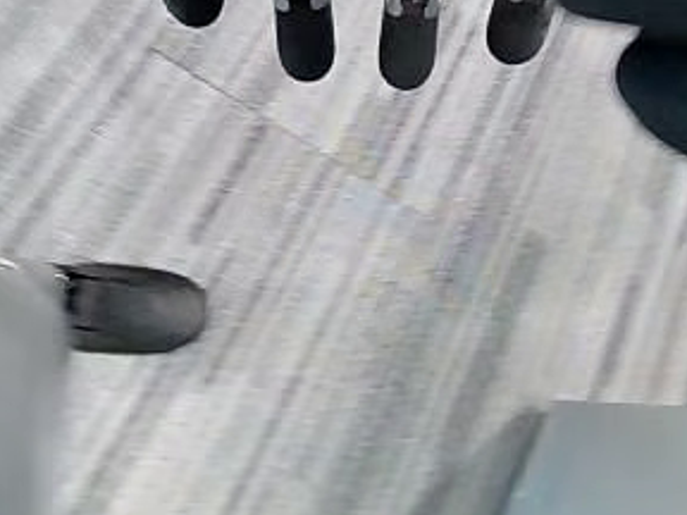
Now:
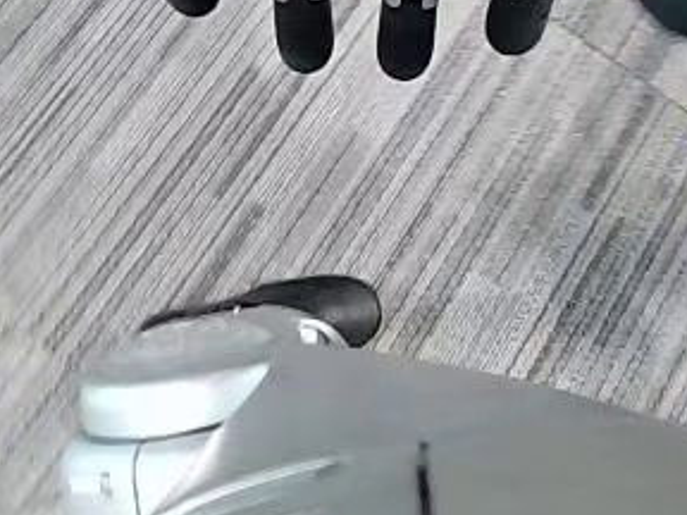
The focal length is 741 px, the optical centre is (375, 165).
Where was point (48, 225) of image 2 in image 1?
out of view
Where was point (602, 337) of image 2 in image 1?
[209, 376]
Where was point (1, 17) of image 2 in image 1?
out of view
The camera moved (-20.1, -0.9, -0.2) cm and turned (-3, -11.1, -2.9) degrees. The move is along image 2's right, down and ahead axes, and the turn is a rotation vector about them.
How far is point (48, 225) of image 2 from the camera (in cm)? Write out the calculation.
Match in image 1: out of view, so can't triangulate
Depth ≈ 55.2 cm
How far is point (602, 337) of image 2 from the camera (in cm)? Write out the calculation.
Match in image 1: (209, 376)
Lens distortion: small
Without the rotation = (209, 376) rotated by (3, 11.1, 2.9) degrees = (347, 325)
Parallax in x = 347 - 602 = -255 px
Pixels from centre = 347 - 375 = -28 px
Depth = (focal length · move right - pixels from centre · move ahead) / parallax = (741 · (-20.1) - (-28) · (-0.2)) / (-255) = (-14894.1 - 5.6) / (-255) = -14899.7 / (-255) = 58.4 cm
